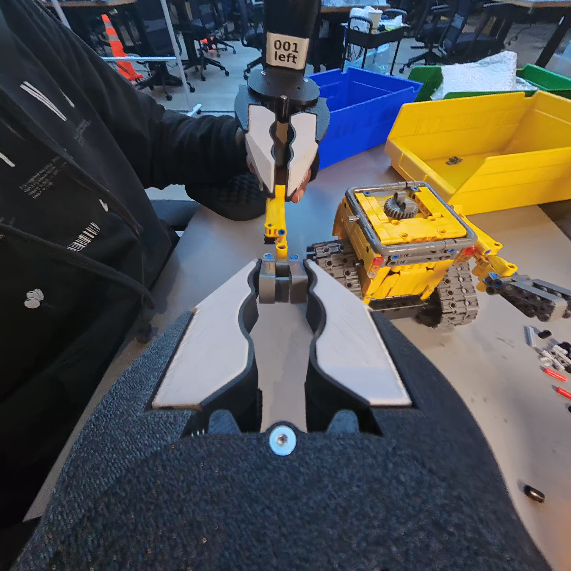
In the comparison between the point at (115, 53) and the point at (18, 208), the closer to the camera is the point at (18, 208).
In the comparison between the point at (263, 143) and the point at (193, 34), the closer to the camera is the point at (263, 143).
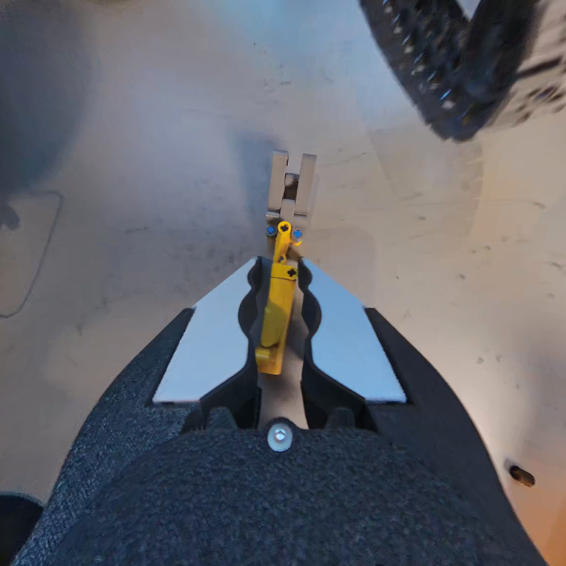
In the comparison between the point at (187, 408) and the point at (451, 330), the closer to the camera is the point at (187, 408).
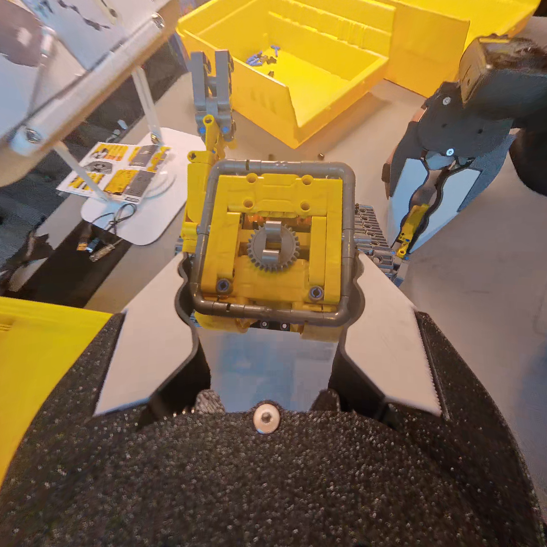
In the comparison between the point at (355, 263) and the point at (543, 132), the closer to the camera is the point at (355, 263).
